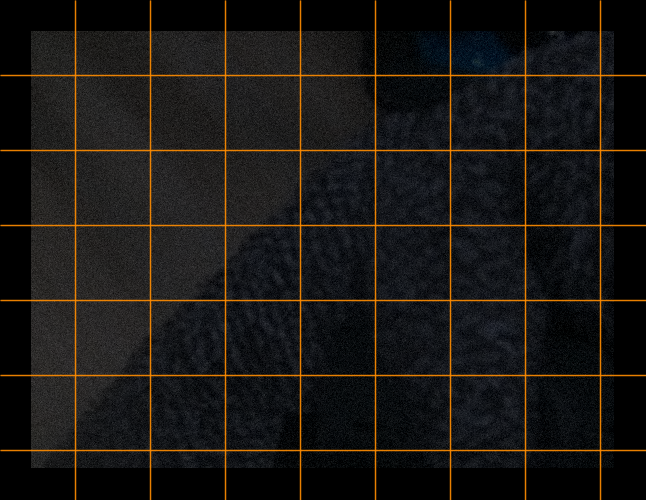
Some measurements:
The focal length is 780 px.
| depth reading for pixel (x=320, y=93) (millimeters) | 155 |
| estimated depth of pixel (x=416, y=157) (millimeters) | 89 |
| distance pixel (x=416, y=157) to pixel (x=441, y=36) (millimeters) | 33 |
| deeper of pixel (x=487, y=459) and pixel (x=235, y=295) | pixel (x=235, y=295) |
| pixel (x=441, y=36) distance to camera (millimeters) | 114 |
